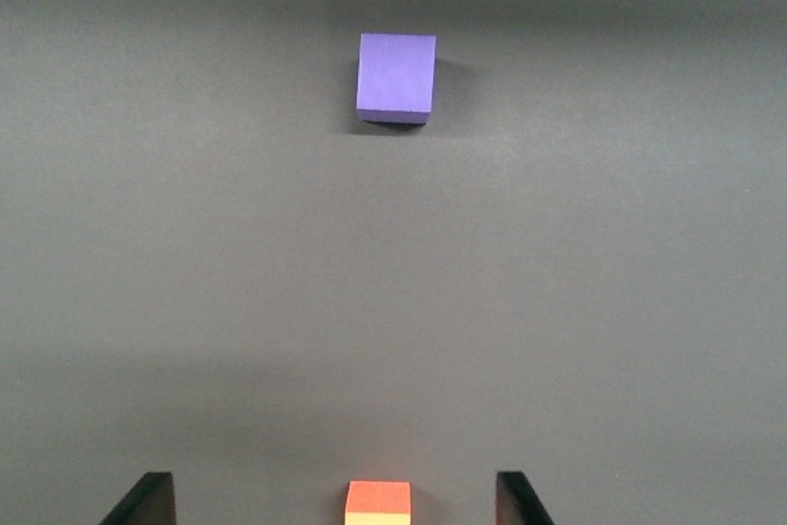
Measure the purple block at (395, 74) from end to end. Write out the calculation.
Real size ~ 6.9 cm
Endpoints: (393, 122), (398, 36)
Size in the image = sqrt((398 - 393)**2 + (122 - 36)**2) = 86 px
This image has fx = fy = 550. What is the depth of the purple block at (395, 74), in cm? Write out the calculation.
Distance = focal length * real size / size in the image = 550 * 6.9 / 86 = 44.1 cm
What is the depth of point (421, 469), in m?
0.55
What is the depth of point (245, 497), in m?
0.57
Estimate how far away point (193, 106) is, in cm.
51.6
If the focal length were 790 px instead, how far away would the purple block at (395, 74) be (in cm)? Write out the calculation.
Distance = focal length * real size / size in the image = 790 * 6.9 / 86 = 63.4 cm
